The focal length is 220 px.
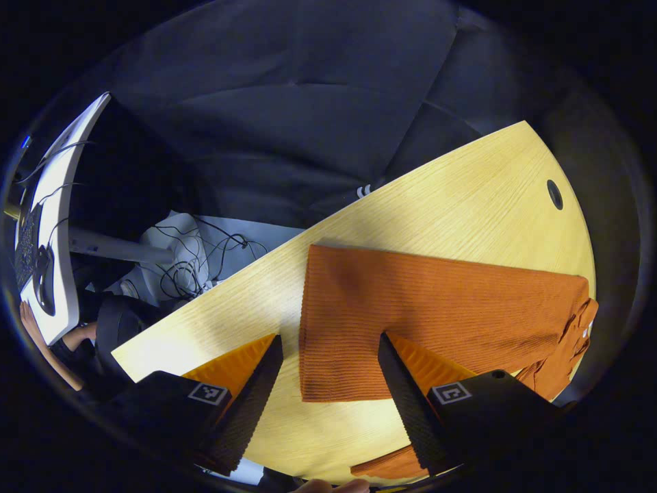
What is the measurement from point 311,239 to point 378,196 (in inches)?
2.36

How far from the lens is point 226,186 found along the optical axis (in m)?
0.859

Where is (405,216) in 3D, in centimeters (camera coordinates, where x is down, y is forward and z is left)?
(-2.5, 15.1, -5.6)

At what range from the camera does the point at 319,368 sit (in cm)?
12.2

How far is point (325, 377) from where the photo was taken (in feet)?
0.398

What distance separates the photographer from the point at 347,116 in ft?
1.435

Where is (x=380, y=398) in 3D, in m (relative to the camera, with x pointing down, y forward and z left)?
(0.127, 0.121, -0.037)

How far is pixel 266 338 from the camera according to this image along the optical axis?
0.121 meters

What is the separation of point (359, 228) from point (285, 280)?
2.47 inches

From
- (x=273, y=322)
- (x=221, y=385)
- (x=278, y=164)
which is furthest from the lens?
(x=278, y=164)

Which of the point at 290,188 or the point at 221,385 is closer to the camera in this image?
the point at 221,385

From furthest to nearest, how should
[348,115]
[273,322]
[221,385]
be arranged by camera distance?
1. [348,115]
2. [273,322]
3. [221,385]

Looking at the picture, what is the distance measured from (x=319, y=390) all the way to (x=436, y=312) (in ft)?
0.342

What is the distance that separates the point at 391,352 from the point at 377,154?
63.8cm

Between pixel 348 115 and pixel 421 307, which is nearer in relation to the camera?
pixel 421 307

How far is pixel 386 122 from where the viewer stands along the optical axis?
1.474ft

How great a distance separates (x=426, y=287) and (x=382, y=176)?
708mm

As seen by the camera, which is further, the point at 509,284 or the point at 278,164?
the point at 278,164

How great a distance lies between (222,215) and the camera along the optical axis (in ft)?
3.200

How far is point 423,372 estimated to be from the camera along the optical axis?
8.3 cm

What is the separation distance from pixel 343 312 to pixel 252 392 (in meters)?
0.077

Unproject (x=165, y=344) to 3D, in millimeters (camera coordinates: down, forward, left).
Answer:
(84, 118, 128)

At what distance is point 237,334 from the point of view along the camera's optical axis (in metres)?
0.127
